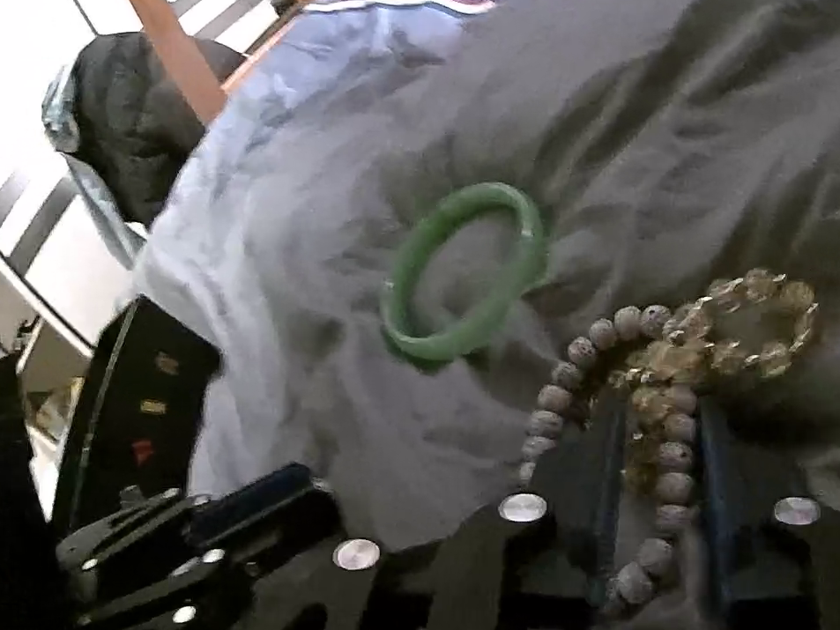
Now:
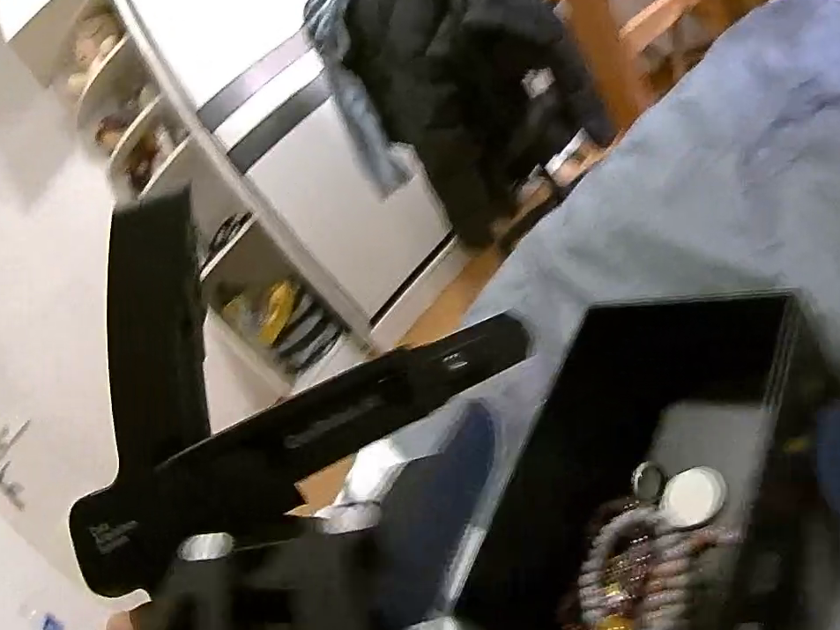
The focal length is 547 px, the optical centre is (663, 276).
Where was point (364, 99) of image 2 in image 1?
[99, 184]
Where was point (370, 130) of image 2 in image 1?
[110, 213]
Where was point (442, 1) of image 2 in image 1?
[144, 75]
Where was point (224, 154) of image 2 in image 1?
[6, 261]
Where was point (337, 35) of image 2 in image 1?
[68, 127]
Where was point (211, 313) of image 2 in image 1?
[27, 424]
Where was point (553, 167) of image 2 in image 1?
hidden
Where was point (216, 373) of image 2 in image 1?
[47, 484]
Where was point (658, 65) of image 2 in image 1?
hidden
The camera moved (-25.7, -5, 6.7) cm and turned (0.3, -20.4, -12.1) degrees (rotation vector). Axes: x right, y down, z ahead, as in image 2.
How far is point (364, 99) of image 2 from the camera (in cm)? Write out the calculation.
Same point in image 1: (99, 184)
Lens distortion: too large to triangulate
Depth ≈ 122.6 cm
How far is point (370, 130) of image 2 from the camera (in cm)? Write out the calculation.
Same point in image 1: (110, 213)
Lens distortion: too large to triangulate
Depth ≈ 126.7 cm
